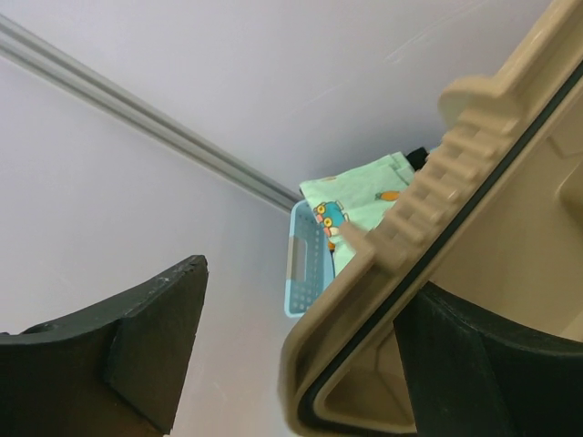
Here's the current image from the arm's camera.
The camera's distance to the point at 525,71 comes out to 8.9 cm.
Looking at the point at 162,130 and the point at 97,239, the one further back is the point at 162,130.
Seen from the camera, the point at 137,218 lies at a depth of 50.3 cm.
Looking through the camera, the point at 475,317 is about 8.7 cm away.
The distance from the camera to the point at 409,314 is 11.6 cm.
